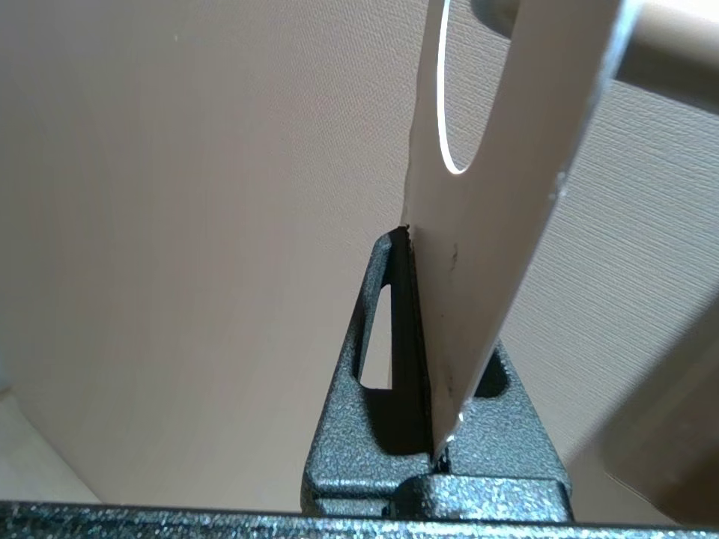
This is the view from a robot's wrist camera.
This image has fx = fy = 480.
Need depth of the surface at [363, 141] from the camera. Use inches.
That's 8.0 in.
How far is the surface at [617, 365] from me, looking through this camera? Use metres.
Maybe 0.178 m.
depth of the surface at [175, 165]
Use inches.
About 11.6 in.
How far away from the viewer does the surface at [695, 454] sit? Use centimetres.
I'd estimate 15.8 cm.
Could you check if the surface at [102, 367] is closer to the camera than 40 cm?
No.
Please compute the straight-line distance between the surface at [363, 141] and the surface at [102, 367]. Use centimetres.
I'd say 48.1 cm.
